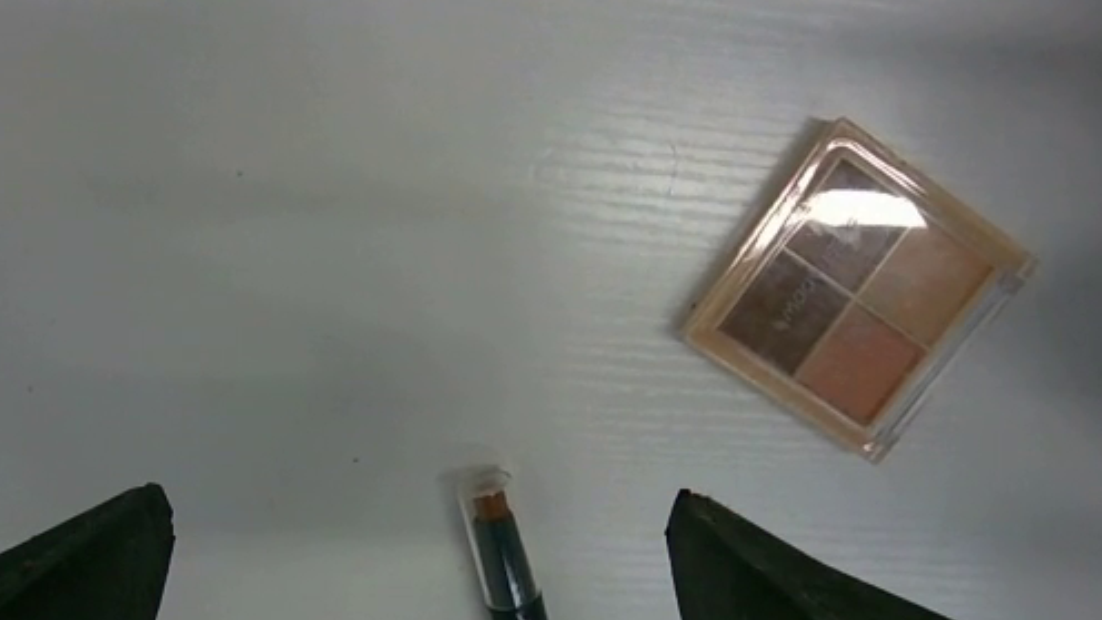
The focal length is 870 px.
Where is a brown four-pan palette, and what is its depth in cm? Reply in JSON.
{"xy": [865, 274], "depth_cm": 23.0}
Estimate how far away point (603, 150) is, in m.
0.226
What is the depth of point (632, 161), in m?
0.226
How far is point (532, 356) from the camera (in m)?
0.241
